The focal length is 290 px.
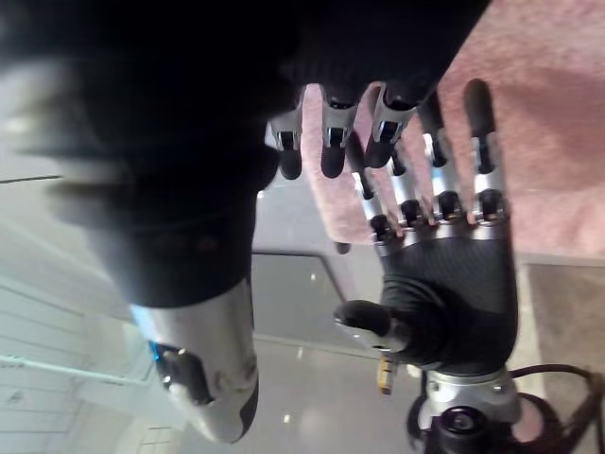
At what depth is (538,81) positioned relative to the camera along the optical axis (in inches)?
7.86

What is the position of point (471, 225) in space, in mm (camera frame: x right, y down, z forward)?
(117, -8, 188)

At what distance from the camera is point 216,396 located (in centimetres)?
8.1

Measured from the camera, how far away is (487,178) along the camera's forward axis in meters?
0.169

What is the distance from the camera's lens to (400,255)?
195mm

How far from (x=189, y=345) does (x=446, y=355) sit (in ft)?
0.596

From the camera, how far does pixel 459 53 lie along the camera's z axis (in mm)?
197

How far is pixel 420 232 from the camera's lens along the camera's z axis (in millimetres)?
191

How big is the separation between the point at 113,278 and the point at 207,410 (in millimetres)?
48

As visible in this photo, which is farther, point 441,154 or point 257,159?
point 441,154

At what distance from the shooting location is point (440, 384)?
201 millimetres

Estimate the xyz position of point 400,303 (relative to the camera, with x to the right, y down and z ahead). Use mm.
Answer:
(71, 44, 190)

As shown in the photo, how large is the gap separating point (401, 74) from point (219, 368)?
0.092m

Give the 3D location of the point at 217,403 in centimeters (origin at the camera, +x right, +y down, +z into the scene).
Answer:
(-2.2, 4.8, 8.3)

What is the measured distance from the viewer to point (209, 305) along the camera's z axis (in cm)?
6.8

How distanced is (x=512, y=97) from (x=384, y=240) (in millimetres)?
146

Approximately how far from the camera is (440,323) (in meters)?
0.185

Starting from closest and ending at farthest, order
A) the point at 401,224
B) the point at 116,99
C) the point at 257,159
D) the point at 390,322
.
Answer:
the point at 116,99
the point at 257,159
the point at 390,322
the point at 401,224

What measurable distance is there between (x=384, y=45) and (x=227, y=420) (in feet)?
0.358

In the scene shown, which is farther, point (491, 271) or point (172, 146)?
point (491, 271)

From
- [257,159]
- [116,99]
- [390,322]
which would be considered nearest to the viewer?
[116,99]

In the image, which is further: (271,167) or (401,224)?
(401,224)
